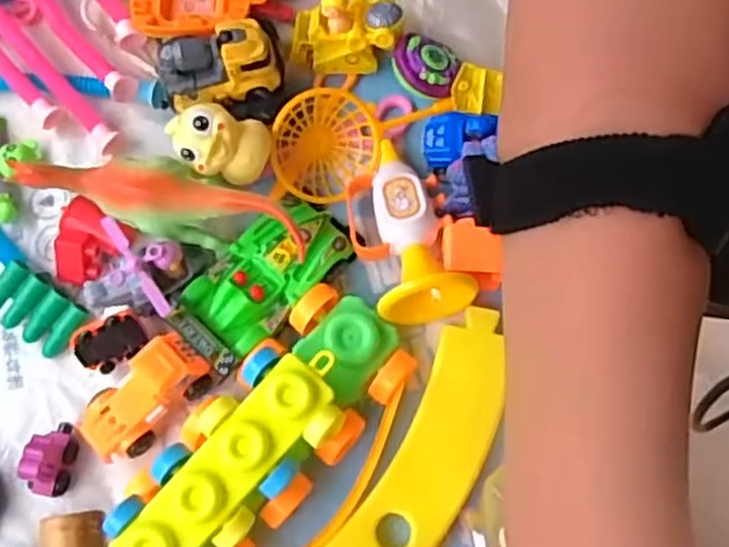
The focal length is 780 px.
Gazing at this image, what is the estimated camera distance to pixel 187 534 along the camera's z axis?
432 millimetres

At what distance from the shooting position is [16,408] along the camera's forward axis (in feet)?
1.661

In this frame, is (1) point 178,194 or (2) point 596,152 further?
(1) point 178,194

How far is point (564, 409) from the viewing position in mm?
206

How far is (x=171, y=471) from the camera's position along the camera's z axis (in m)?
0.441

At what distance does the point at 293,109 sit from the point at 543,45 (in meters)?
0.327

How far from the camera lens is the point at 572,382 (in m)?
0.204

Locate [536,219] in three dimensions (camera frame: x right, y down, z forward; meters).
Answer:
(0.046, -0.015, 0.209)

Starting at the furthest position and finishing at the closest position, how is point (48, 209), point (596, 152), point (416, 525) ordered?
point (48, 209) > point (416, 525) > point (596, 152)

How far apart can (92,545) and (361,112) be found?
323 mm

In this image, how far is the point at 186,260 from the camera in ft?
1.655

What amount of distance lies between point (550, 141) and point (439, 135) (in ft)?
1.083

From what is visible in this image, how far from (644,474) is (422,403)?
28.8 cm

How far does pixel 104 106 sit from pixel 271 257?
178 millimetres

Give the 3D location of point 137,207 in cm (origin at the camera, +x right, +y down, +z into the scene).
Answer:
(-13.8, -4.1, 46.5)

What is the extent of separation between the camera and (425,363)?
0.506m

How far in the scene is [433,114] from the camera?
21.29 inches

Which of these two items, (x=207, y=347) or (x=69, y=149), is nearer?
(x=207, y=347)

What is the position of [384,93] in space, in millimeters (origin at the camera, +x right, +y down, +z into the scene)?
(14, -130, 556)

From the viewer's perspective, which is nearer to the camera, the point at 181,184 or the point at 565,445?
the point at 565,445

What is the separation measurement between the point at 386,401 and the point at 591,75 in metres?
0.315

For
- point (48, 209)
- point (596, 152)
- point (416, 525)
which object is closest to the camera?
point (596, 152)

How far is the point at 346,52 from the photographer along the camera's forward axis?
0.538 metres
